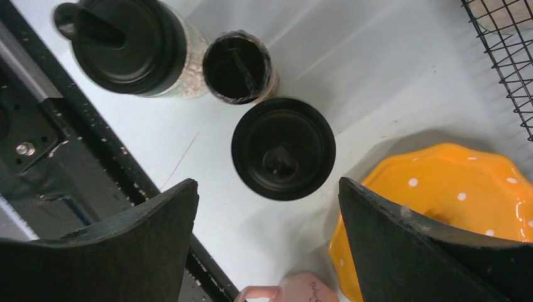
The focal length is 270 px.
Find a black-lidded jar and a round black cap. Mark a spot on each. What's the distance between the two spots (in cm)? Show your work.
Black-lidded jar: at (139, 48), depth ≈ 15.0 cm
Round black cap: at (283, 138), depth ≈ 15.3 cm
Offset across the image ≈ 9.5 cm
Depth offset = 15.3 - 15.0 = 0.3 cm
Distance = √(offset across the image² + depth offset²) = √(9.5² + 0.3²) = 9.5 cm
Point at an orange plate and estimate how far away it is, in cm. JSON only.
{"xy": [457, 184], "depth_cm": 25.0}
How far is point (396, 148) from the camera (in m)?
0.259
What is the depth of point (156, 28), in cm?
14.9
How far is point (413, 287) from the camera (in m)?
0.073
